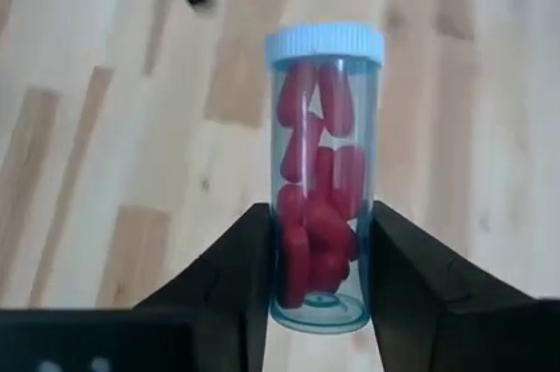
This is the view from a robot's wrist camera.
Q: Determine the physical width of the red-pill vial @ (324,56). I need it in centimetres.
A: 2.2 centimetres
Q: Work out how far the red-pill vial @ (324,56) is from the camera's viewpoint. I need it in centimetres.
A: 9.4 centimetres
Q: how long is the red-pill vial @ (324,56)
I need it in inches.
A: 2.6 inches
